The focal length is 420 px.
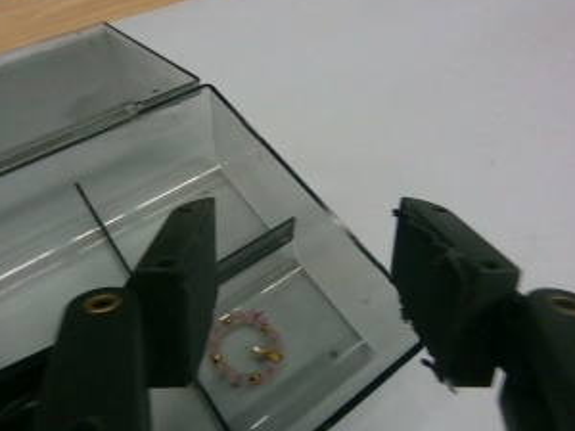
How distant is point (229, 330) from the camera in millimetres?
157

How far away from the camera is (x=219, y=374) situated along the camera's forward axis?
14.8 cm

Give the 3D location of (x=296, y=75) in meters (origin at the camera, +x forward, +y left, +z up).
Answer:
(0.241, -0.005, 0.081)

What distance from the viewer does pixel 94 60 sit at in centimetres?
23.0

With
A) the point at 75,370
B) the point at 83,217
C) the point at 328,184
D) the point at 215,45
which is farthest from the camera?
the point at 215,45

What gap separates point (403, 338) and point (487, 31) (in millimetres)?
233

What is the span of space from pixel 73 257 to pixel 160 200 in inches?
1.70

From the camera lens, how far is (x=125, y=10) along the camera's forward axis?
11.49 inches

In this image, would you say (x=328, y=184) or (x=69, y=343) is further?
(x=328, y=184)

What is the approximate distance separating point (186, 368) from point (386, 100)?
19.9 cm

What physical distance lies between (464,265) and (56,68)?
23.4 centimetres

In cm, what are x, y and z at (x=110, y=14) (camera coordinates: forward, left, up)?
(28.8, 12.6, 14.3)

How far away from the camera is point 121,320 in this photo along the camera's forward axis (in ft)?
0.21

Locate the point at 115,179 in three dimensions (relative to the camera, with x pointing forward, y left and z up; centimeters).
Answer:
(18.8, 7.9, 1.7)

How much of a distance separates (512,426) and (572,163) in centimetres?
19.8

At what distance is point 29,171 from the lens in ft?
0.56

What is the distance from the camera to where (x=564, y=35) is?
0.947 ft

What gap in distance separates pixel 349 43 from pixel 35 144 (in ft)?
0.64

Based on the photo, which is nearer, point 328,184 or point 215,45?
point 328,184

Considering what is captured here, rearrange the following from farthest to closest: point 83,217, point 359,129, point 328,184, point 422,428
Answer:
point 359,129
point 328,184
point 83,217
point 422,428

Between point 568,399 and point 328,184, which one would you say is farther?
point 328,184

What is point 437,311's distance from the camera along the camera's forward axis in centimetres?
8.5

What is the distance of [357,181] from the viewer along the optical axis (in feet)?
0.66
